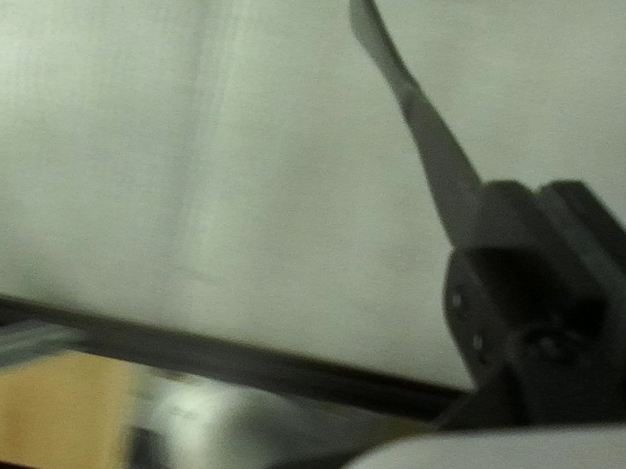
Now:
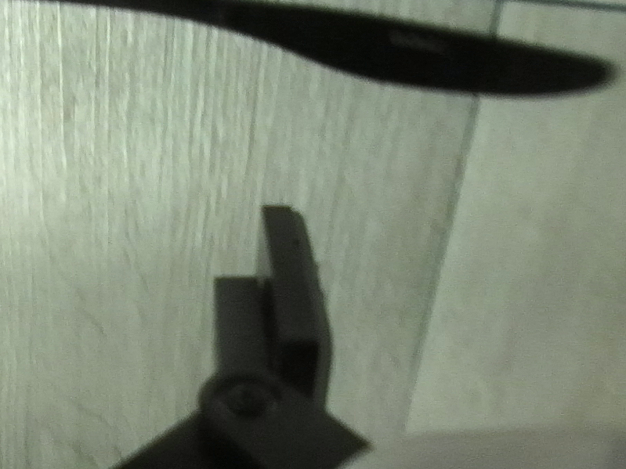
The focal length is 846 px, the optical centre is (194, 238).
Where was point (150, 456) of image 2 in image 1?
on the gripper
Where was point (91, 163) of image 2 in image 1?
out of view
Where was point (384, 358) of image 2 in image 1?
[173, 125]
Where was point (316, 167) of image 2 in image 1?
out of view
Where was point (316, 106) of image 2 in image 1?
out of view
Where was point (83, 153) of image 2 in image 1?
out of view
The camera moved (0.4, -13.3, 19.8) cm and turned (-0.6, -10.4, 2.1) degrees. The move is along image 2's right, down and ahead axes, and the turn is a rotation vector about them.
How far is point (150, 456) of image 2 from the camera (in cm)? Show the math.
Same point in image 1: it moves with the camera, so can't triangulate
Depth by eye ≈ 10.7 cm
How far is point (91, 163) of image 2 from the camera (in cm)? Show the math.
Same point in image 1: out of view, so can't triangulate
Depth by eye ≈ 34.4 cm
